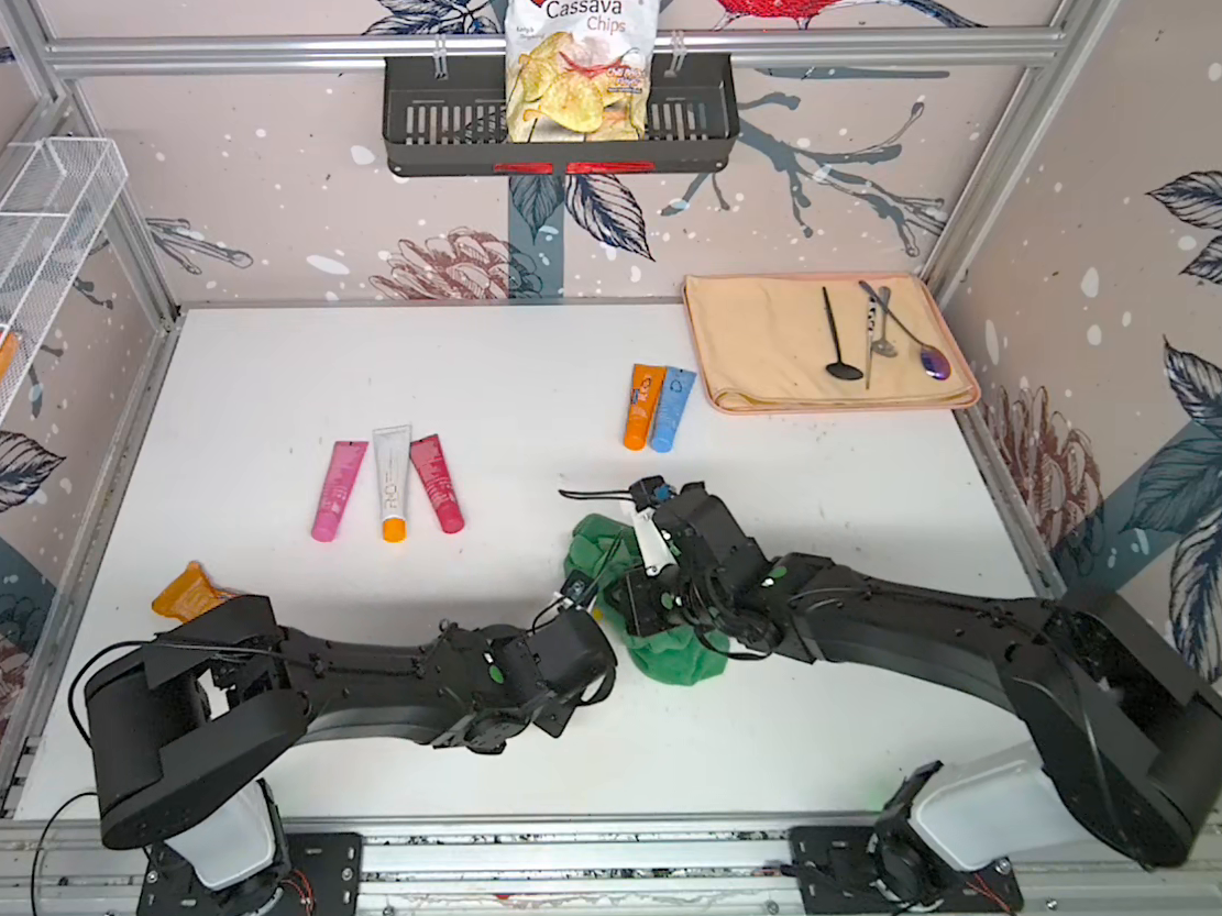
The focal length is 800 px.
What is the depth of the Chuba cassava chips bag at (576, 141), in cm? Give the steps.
True size ≈ 15.5 cm
Opposite edges: (507, 142), (645, 140)
Size in the image = sqrt((645 - 507)^2 + (142 - 140)^2) = 138 px
Distance = focal length * true size / size in the image = 800 * 15.5 / 138 = 89.9 cm
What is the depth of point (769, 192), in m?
1.163
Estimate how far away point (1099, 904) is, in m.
0.735
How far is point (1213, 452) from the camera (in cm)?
78.0
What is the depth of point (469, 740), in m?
0.617
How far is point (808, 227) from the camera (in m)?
1.207
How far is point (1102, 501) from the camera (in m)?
0.928
